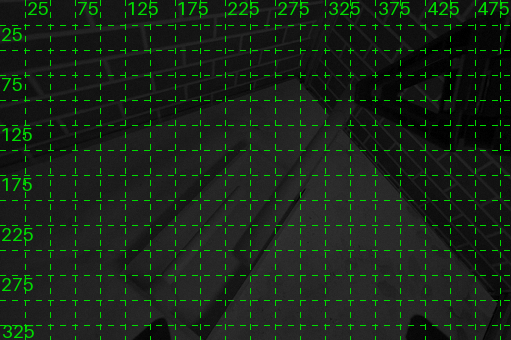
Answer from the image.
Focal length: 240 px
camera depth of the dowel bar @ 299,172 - 217 mm
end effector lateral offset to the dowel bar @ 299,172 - Right by 10 mm
